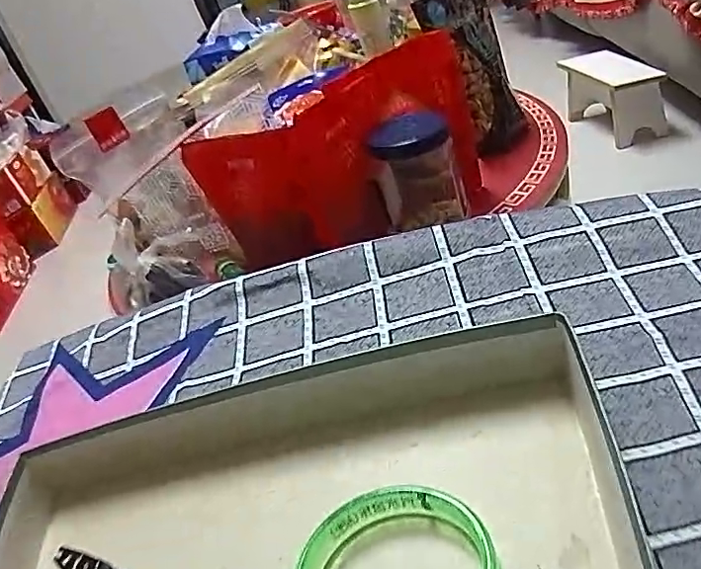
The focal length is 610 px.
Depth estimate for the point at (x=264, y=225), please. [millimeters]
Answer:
723 mm.
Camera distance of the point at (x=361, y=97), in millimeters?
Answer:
684 mm.
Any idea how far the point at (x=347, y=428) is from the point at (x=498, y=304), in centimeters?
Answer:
10.6 cm.
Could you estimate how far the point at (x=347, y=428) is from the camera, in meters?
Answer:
0.262 m.
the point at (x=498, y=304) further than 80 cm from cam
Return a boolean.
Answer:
False
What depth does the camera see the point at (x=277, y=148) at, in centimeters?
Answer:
64.8 cm.
